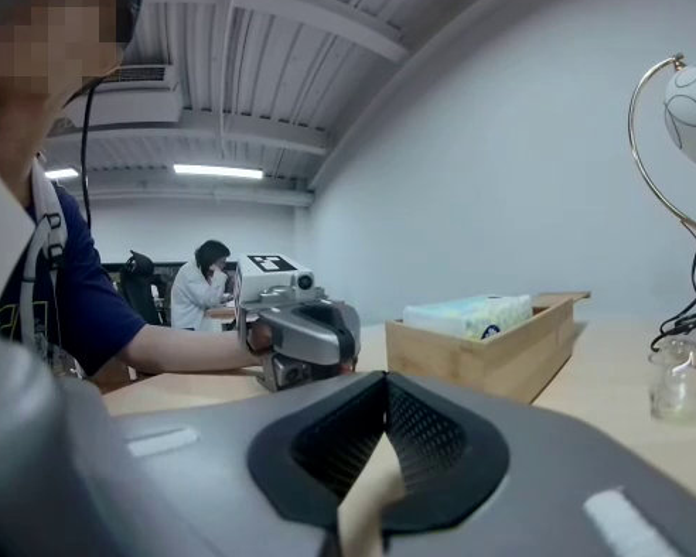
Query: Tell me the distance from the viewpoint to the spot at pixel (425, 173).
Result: 1.41 metres
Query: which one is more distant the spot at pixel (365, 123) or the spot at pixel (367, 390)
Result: the spot at pixel (365, 123)
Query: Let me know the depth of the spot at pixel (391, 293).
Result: 1.87 metres
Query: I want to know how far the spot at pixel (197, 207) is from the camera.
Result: 3.61 metres
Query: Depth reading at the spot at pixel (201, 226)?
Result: 3.66 metres
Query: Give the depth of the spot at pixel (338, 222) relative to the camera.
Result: 2.74 metres
